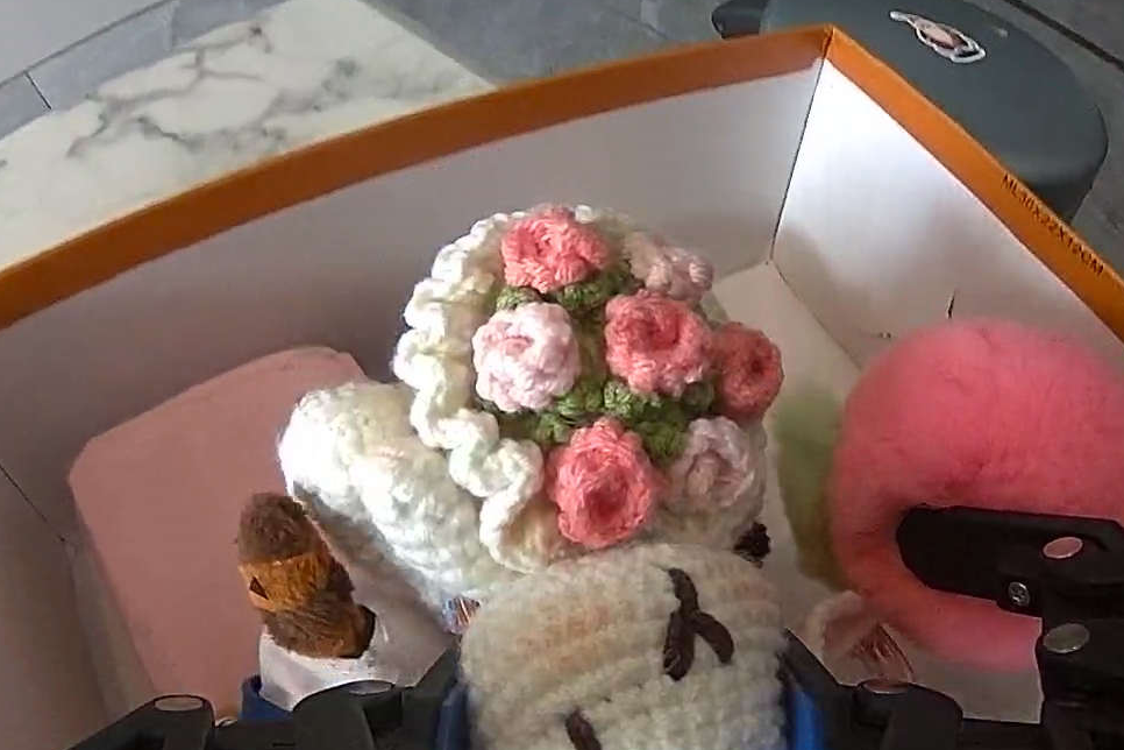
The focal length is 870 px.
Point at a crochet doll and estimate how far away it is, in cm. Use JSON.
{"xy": [618, 716], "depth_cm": 10.1}
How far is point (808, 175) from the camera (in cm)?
29.7
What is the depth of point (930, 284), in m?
0.26
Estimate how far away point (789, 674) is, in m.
0.11
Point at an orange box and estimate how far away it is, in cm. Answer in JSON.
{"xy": [350, 151], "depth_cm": 19.7}
